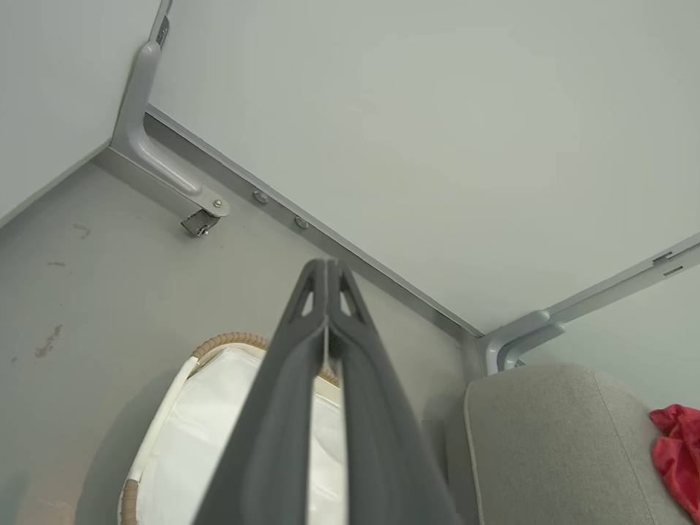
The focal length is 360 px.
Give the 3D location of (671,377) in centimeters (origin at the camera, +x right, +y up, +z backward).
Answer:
(86.5, -31.0, -100.4)

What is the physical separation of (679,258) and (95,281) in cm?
106.6

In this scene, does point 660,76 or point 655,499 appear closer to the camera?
point 655,499

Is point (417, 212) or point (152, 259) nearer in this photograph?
point (152, 259)

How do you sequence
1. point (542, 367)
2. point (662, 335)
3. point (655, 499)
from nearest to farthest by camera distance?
point (655, 499) < point (542, 367) < point (662, 335)

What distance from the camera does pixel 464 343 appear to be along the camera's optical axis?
3.322 ft

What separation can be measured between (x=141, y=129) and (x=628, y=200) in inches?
33.30

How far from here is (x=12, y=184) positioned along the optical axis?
1.109 ft

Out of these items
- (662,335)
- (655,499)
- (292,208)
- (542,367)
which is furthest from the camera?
(662,335)

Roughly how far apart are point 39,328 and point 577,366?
799 millimetres

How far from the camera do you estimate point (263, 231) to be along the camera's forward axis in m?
0.749

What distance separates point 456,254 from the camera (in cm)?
79.0

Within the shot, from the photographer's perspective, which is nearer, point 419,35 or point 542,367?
point 419,35

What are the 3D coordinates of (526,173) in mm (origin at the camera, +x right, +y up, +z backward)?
(310, 159, -646)

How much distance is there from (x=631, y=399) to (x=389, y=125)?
581 millimetres

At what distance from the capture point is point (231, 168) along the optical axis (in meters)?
0.688

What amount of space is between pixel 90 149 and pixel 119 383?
33.2 cm

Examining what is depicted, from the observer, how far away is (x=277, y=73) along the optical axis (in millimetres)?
557

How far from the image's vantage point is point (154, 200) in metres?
0.607

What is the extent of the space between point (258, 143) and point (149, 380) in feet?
1.443

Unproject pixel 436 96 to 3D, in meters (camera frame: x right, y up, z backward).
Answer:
(0.138, 0.265, -0.567)

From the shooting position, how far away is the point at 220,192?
0.728 m

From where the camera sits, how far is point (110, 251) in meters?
0.510
